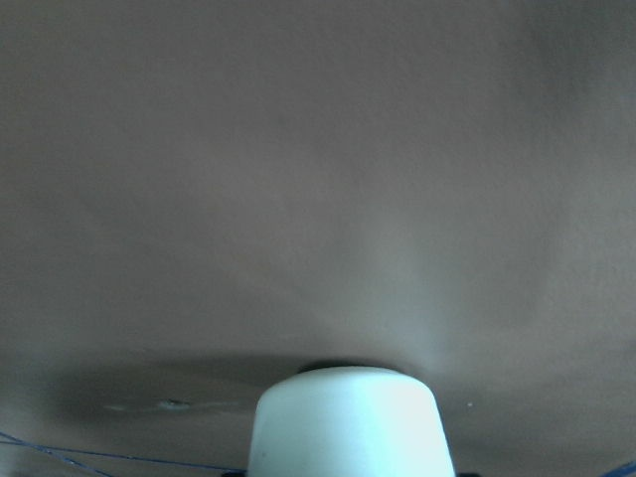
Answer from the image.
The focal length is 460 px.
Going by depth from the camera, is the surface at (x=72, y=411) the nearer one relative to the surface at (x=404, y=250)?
nope
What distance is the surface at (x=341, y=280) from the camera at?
10.3 centimetres
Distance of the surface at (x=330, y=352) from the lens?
13.7 centimetres
